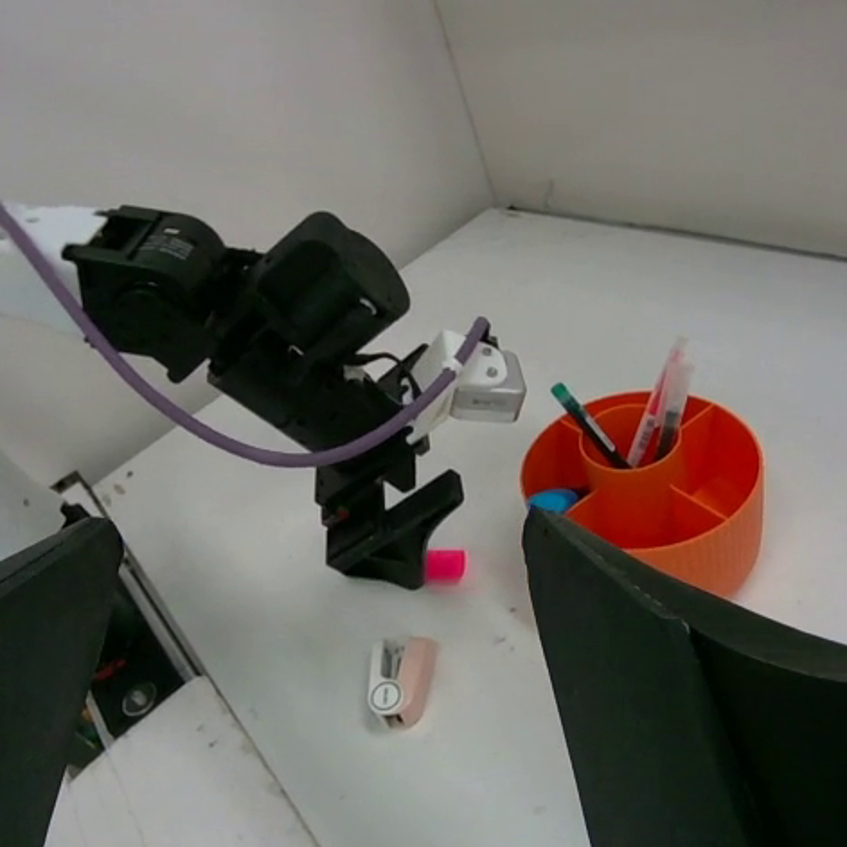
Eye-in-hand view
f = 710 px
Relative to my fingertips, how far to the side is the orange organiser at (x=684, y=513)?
21 centimetres right

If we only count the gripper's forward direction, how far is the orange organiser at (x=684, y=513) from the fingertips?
About 16 centimetres

